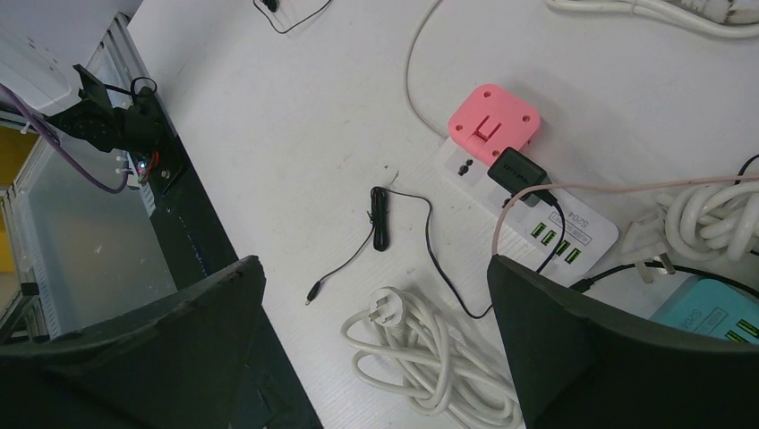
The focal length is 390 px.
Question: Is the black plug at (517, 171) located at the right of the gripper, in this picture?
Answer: Yep

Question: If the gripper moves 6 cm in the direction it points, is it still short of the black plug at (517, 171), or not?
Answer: Yep

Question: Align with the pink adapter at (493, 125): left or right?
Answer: Right

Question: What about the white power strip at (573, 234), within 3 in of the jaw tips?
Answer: Nope

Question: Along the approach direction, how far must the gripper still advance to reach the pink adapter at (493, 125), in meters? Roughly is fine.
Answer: 0.18 m

